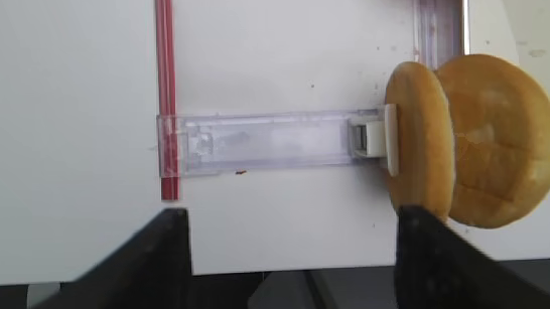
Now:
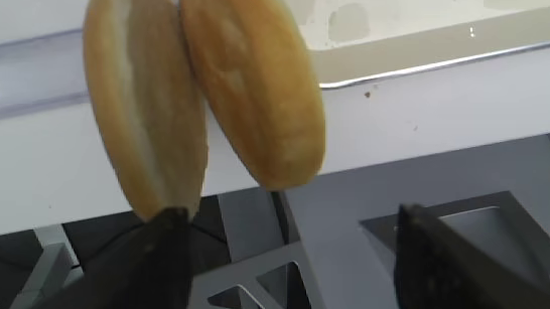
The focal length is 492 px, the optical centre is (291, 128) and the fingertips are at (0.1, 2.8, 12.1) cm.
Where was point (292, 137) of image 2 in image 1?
[542, 158]
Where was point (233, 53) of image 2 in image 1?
[490, 110]
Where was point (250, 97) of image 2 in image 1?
[498, 139]
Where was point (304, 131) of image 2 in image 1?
out of view
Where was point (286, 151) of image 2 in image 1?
[534, 170]
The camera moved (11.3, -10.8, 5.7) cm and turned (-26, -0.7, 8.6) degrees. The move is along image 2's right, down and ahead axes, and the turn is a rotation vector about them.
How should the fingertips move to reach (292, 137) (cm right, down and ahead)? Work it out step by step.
Match in image 1: (542, 158)
Lens distortion: small
Corrected for the turn = (542, 158) rotated by (26, 0.7, -8.6) degrees = (559, -120)
Shift in x = 559 - 292 = 267 px
Pixels from centre = 559 - 291 = 268 px
Depth = (focal length × move right - pixels from centre × move ahead) / shift = (492 × 11.3 - 268 × 5.7) / 267 = (5559.6 - 1527.6) / 267 = 4032 / 267 = 15.1 cm
Right of the camera = (x - centre x) × depth / focal length = (292 - 291) × 15.1 / 492 = 0.0 cm
Down from the camera = (y - centre y) × depth / focal length = (137 - 128) × 15.1 / 492 = 0.3 cm
From the fingertips = (right, down, depth) - fingertips = (0.0, 0.3, 15.1) - (0.1, 2.8, 12.1) = (-0.1, -2.5, 3.0) cm
Is that point where the fingertips would close? no
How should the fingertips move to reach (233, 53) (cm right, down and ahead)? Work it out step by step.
Match in image 1: (490, 110)
Lens distortion: small
Corrected for the turn = (490, 110) rotated by (26, 0.7, -8.6) degrees = (503, -172)
Shift in x = 503 - 233 = 270 px
Pixels from centre = 503 - 291 = 212 px
Depth = (focal length × move right - pixels from centre × move ahead) / shift = (492 × 11.3 - 212 × 5.7) / 270 = (5559.6 - 1208.4) / 270 = 4351.2 / 270 = 16.1 cm
Right of the camera = (x - centre x) × depth / focal length = (233 - 291) × 16.1 / 492 = -1.9 cm
Down from the camera = (y - centre y) × depth / focal length = (53 - 128) × 16.1 / 492 = -2.5 cm
From the fingertips = (right, down, depth) - fingertips = (-1.9, -2.5, 16.1) - (0.1, 2.8, 12.1) = (-2.0, -5.3, 4.0) cm
Is that point where the fingertips would close? no
